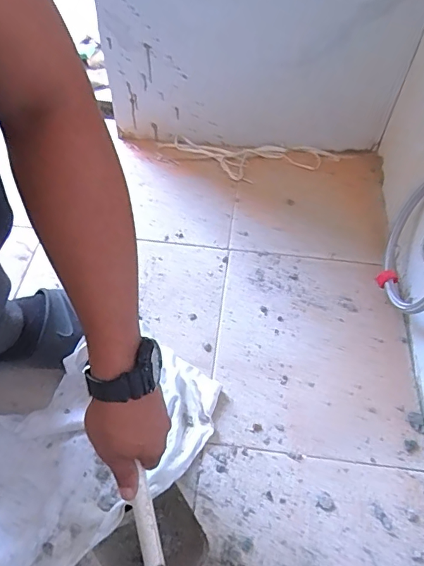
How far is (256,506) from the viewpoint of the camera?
0.501 m

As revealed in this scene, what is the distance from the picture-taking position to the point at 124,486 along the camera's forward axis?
17.54 inches

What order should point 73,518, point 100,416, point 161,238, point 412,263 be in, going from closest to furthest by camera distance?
1. point 100,416
2. point 73,518
3. point 412,263
4. point 161,238

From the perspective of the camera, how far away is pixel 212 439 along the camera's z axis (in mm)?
541

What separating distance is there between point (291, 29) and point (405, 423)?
2.039ft

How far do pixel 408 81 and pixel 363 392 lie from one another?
1.698ft

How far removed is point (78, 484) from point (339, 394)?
13.25 inches

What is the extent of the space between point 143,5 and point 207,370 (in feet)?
1.817

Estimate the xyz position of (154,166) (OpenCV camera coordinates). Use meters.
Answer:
(-0.108, -0.217, 0.831)

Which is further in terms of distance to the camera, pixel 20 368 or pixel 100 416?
pixel 20 368

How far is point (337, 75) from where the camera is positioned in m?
0.788

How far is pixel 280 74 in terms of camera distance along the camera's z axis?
0.798 metres

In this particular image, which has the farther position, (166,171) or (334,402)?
(166,171)

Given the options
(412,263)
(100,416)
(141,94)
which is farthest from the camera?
(141,94)

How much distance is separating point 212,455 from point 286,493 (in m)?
0.094

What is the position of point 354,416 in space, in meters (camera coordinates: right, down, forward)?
(0.180, 0.168, 0.562)

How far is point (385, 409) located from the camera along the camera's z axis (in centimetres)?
56.8

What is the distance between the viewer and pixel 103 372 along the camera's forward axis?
0.384 meters

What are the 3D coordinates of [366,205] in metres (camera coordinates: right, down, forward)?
(0.275, -0.138, 0.795)

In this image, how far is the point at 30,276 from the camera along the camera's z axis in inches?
26.91

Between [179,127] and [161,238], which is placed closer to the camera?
[161,238]

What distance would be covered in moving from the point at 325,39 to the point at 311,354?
52.2 cm

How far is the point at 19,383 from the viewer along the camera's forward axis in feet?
1.911
